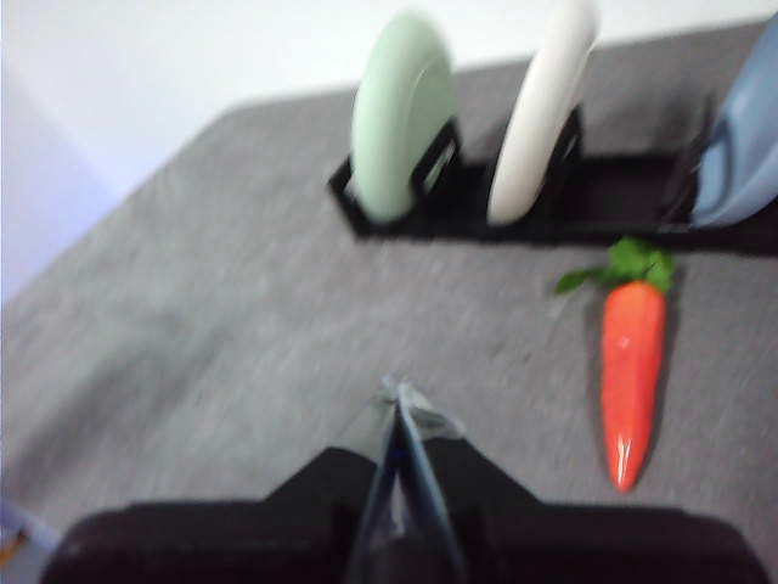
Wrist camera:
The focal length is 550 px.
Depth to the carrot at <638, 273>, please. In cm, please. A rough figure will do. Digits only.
40

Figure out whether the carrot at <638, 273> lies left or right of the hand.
right

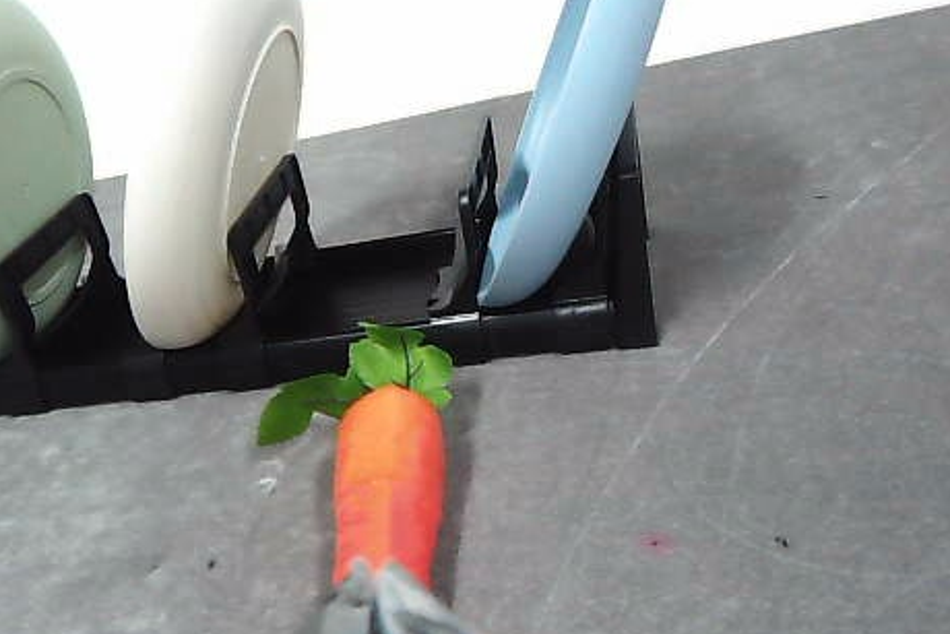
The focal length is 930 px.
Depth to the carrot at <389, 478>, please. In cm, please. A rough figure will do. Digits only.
31

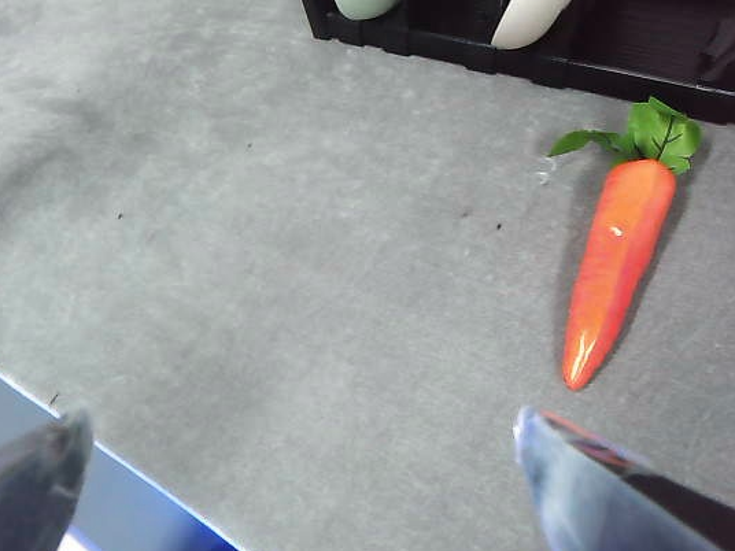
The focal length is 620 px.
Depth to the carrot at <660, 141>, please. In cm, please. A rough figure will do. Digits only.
37

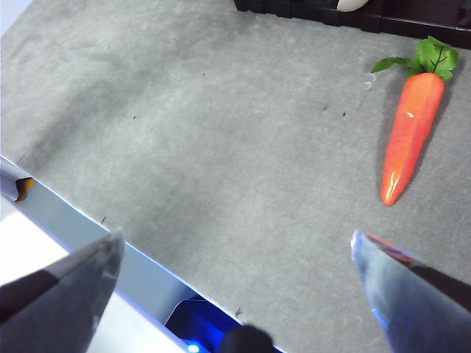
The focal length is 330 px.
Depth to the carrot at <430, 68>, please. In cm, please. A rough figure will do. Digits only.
35

